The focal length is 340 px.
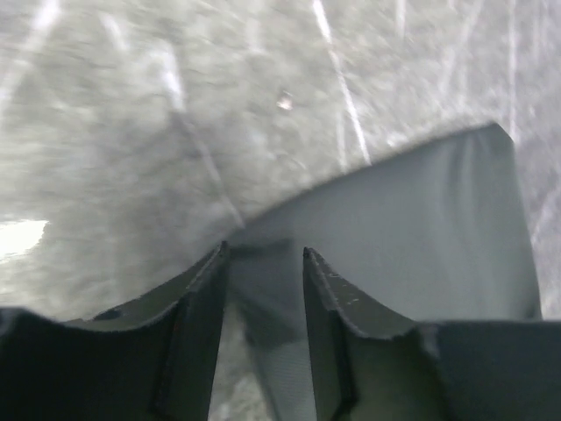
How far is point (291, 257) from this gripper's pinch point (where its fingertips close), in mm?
40

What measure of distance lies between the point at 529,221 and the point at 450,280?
5.87 inches

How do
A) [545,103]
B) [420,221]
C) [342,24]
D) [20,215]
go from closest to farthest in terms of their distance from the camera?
[20,215] → [342,24] → [420,221] → [545,103]

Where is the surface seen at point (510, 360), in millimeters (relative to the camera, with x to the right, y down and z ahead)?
(21, 13, 31)

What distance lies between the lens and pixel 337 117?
0.206 m

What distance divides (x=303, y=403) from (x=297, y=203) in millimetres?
111

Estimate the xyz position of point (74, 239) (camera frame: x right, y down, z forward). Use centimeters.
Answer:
(-8.4, 1.1, 14.0)

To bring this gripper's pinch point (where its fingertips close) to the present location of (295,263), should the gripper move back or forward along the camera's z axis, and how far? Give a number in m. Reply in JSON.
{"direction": "forward", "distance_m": 0.039}

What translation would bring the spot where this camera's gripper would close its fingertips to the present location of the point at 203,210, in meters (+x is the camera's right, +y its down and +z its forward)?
(-0.031, -0.019, 0.017)

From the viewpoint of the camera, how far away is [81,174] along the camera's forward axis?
141mm

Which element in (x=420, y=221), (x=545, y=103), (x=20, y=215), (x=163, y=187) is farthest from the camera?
(x=545, y=103)

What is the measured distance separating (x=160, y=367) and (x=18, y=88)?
0.127 m

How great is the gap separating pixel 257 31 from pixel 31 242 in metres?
0.145

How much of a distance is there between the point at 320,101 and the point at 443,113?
0.377ft

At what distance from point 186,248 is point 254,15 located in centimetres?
12.5

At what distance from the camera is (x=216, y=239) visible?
17.0 cm

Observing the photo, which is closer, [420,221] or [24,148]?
[24,148]

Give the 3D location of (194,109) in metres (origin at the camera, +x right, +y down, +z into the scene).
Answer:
(-0.041, -0.049, 0.164)

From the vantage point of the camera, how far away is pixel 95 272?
0.472 ft

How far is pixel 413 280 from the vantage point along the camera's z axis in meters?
0.228

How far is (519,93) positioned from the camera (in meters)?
0.312

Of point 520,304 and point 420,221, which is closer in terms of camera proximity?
point 420,221

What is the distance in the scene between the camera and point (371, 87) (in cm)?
22.0

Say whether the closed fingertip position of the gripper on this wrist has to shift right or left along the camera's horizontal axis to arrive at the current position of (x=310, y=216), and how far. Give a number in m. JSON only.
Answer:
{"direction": "right", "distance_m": 0.024}

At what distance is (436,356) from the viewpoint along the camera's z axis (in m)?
0.031

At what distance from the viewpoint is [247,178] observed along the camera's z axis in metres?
0.178

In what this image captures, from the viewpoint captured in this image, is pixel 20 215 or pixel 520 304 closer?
pixel 20 215
